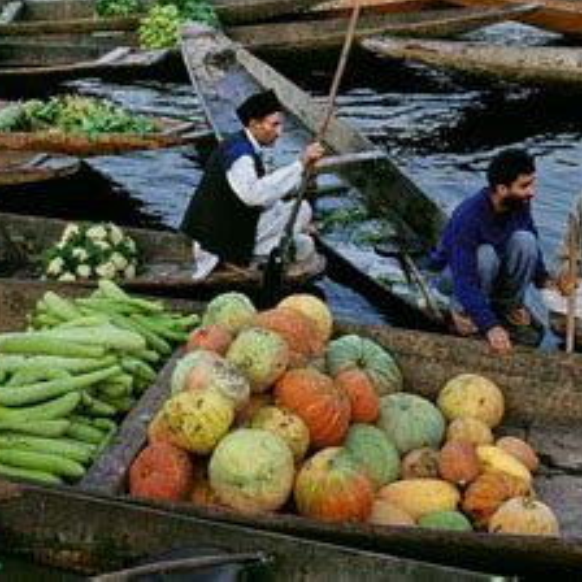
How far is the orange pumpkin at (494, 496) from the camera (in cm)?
516.0
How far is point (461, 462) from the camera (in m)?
5.332
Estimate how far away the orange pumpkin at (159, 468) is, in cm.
514.8
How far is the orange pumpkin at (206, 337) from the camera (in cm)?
573.4
